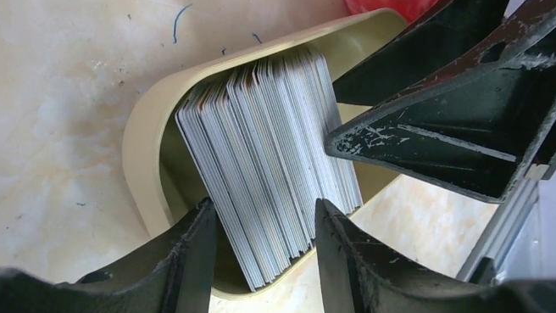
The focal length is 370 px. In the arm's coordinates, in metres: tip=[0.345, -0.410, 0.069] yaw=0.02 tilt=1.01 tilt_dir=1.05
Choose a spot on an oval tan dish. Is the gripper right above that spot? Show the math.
Oval tan dish: pixel (158, 190)
Going straight down, the gripper lands at: (255, 205)
Offset right in the image ≈ -0.042 m
Offset up in the image ≈ 0.010 m
Image right, in the arm's axes = (cos(yaw), sin(yaw)) = (cos(0.02), sin(0.02)) = (1.000, 0.020)
Image up, in the arm's axes = (-sin(yaw), cos(yaw)) = (-0.020, 1.000)
Move = offset right × image right + offset up × image up = -0.042 × (1.000, 0.020) + 0.010 × (-0.020, 1.000) = (-0.042, 0.009) m
Target = tip + move = (0.345, -0.410) + (-0.042, 0.009) = (0.303, -0.401) m
Length of the move = √((-0.042)² + 0.009²) = 0.043 m
Lined up (within 0.02 m)? 0.043 ≥ 0.02, so no
